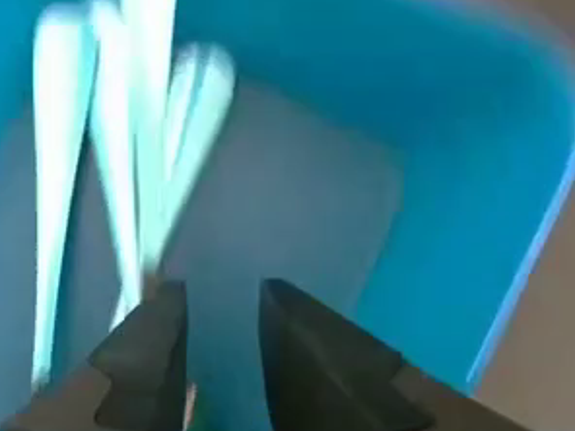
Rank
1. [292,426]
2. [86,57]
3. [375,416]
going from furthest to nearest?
[86,57]
[292,426]
[375,416]

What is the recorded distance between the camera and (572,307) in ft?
0.659

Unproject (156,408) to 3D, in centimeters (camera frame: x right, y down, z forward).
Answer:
(-1.3, 1.9, 6.2)

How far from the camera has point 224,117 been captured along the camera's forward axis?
190 mm

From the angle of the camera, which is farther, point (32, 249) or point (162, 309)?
point (32, 249)

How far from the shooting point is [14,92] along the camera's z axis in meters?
0.178

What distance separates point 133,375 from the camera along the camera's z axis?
6.8cm

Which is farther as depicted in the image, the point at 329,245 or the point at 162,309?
the point at 329,245

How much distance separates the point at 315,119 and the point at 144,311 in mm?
118

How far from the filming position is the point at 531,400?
0.199 meters

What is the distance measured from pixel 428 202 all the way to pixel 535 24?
0.066 m

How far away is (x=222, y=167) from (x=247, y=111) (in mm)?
19

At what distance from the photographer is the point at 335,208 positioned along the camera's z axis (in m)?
0.193

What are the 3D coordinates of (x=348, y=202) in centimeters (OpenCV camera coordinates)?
(1.7, -0.4, 19.4)

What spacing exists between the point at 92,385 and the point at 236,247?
0.406 ft

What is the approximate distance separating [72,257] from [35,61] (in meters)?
0.060

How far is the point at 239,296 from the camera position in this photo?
18.9 cm

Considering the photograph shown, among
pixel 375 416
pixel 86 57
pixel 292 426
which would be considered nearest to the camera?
pixel 375 416

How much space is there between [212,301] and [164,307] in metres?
0.098

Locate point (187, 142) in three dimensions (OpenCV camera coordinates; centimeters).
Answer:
(-3.0, -2.2, 18.5)

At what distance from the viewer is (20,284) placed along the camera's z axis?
0.180m

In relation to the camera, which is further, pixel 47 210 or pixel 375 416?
pixel 47 210

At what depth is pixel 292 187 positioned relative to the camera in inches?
7.54
